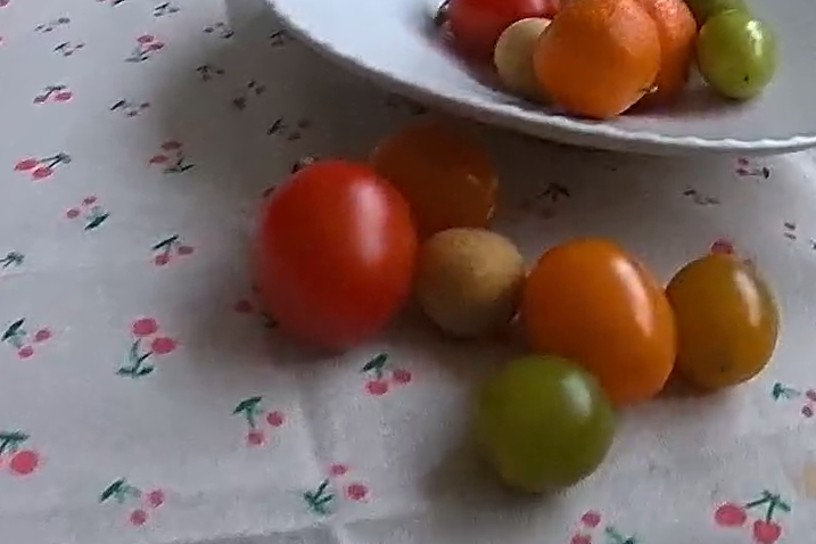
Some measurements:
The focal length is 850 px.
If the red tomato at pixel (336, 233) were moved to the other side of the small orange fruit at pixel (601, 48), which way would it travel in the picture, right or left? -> right
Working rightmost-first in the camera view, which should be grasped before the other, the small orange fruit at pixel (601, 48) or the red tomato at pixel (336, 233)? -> the small orange fruit
